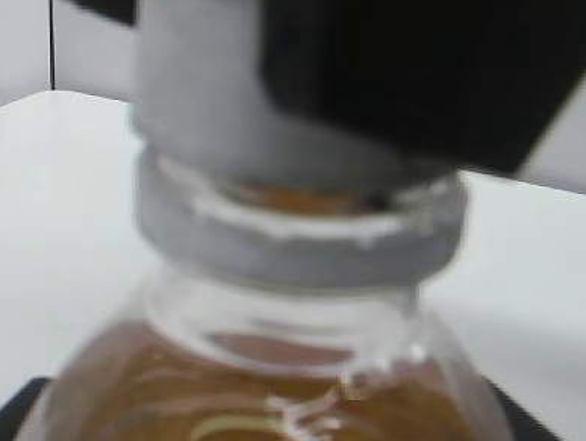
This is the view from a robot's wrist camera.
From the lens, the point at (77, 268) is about 34.5 cm away.
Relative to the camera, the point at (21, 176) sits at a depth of 42.2 cm.
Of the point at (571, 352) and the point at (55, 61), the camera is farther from the point at (55, 61).
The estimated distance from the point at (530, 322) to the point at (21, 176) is 28.4 cm.
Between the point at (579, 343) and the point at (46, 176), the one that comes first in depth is the point at (579, 343).
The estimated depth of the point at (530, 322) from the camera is 34.7 cm.
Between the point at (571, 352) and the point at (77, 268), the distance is 22.4 cm.
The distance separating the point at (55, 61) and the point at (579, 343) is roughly 44.9 cm.
